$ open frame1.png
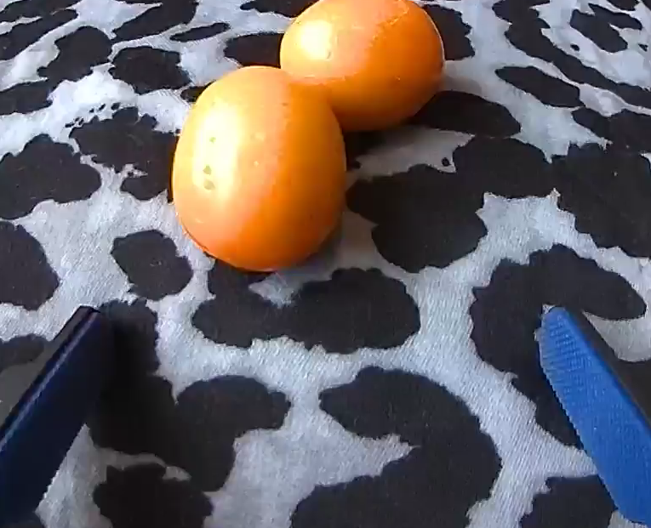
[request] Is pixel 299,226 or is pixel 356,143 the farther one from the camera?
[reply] It would be pixel 356,143.
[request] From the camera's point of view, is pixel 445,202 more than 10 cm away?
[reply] yes
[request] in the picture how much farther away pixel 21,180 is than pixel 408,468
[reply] by 2.5 cm
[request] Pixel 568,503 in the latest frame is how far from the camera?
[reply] That's 9.5 cm.
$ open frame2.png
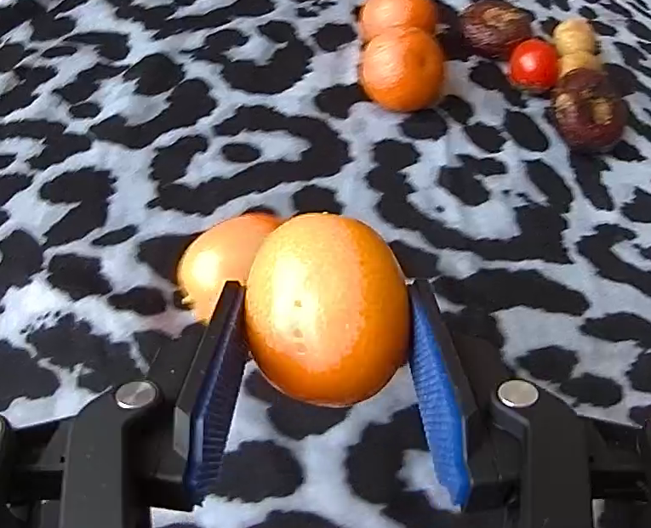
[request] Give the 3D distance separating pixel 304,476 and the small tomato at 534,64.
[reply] Straight line: 21.4 cm.
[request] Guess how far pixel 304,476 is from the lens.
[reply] 15.2 cm from the camera.
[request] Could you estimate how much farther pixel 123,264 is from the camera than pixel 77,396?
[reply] Estimated 2.6 cm.
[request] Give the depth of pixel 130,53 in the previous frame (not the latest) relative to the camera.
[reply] 14.5 cm from the camera.
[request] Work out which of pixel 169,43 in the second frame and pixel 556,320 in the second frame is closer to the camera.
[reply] It's pixel 556,320 in the second frame.
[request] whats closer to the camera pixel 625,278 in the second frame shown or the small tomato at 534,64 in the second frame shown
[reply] The nearer one is pixel 625,278 in the second frame shown.
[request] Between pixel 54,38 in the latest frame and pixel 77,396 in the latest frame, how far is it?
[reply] ~20.2 cm
